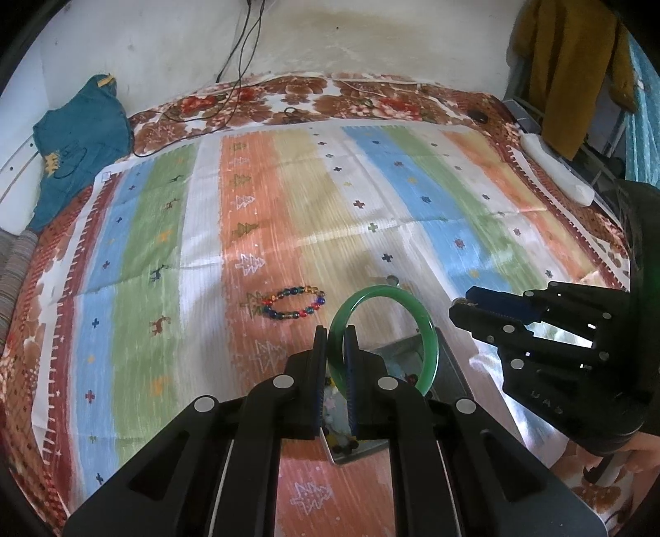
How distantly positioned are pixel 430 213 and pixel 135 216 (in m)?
0.56

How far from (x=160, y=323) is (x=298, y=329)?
0.18 m

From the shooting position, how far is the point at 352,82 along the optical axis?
2.399ft

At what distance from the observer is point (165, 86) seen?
576 mm

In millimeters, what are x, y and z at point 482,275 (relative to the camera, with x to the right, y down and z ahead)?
(239, 4, 362)

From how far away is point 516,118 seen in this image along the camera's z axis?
2.596 ft

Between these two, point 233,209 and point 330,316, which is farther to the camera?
point 233,209

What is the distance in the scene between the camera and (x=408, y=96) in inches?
29.38

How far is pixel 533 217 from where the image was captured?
0.49 m

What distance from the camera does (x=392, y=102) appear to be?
0.72 meters

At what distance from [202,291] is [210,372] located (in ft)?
0.36

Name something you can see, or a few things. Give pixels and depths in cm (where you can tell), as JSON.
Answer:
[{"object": "green bangle", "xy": [413, 306]}, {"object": "multicoloured bead bracelet", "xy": [290, 303]}, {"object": "woven striped cloth", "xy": [433, 198], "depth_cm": 45.8}]

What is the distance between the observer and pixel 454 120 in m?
0.74

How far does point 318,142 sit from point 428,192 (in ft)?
0.92

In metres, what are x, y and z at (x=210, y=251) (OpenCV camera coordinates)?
(-0.182, -0.031, 0.341)

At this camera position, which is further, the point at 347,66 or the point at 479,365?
the point at 347,66

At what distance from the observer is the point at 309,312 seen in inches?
12.06

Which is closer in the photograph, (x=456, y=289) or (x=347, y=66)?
(x=456, y=289)
